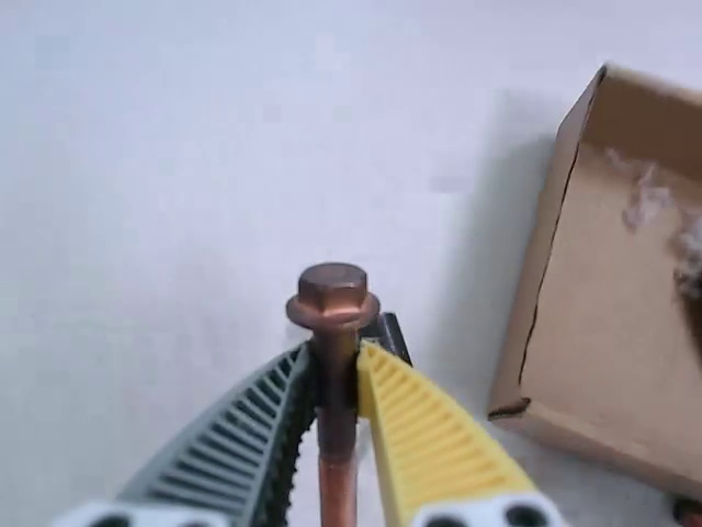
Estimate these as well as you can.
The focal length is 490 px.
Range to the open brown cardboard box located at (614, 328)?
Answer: Approx. 0.231 metres
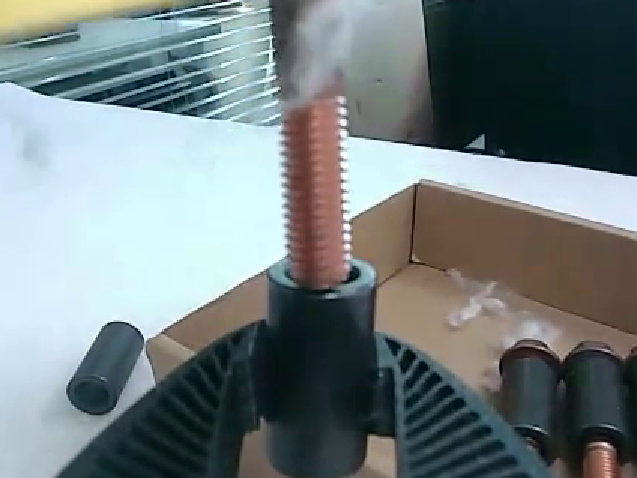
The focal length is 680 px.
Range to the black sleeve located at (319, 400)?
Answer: Approx. 0.116 metres
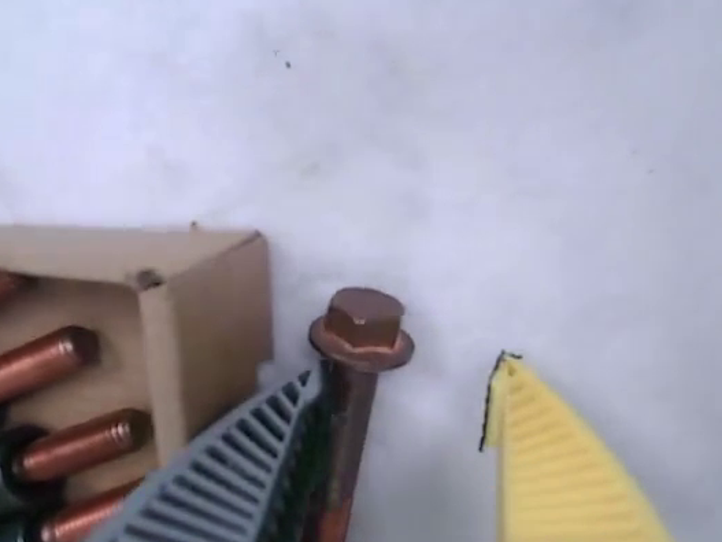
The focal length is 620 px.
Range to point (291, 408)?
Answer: Approx. 0.112 metres
